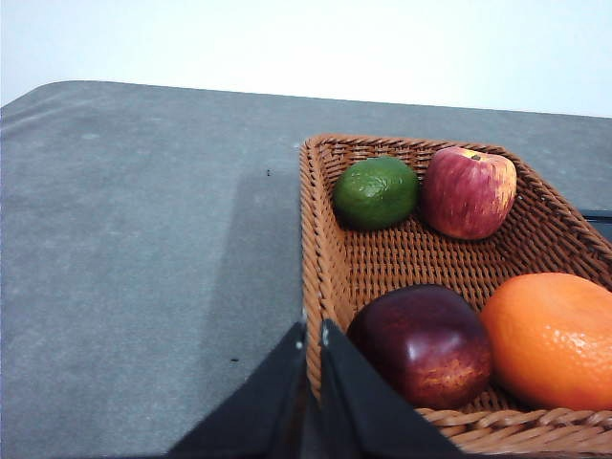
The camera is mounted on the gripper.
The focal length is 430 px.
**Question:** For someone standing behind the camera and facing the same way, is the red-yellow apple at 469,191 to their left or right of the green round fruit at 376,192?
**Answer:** right

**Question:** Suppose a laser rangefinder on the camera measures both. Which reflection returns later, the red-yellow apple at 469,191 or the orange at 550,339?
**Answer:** the red-yellow apple

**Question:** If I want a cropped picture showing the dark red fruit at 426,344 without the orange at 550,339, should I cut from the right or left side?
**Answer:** right

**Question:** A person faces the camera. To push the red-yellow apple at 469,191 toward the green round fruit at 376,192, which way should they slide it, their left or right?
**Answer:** right

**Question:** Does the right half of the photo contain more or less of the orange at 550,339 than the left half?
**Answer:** more

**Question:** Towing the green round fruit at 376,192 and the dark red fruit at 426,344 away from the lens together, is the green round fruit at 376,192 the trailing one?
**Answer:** no

